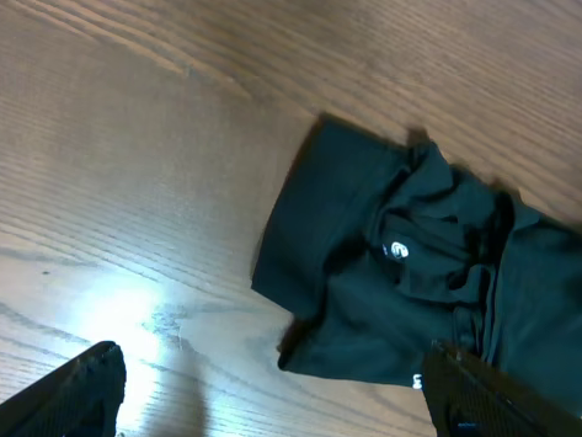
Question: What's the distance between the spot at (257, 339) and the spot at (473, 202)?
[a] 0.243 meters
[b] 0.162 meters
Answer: a

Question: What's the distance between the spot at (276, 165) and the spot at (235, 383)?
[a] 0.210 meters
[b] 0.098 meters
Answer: a

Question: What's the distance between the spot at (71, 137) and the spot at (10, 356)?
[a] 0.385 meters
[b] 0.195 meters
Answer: b

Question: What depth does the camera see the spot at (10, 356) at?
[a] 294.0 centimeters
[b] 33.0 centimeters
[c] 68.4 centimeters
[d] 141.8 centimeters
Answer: b

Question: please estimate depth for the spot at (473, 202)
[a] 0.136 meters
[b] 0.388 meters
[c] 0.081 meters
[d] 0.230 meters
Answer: b

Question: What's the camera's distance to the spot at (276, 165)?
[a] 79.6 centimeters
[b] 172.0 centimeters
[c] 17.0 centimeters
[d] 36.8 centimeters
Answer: d

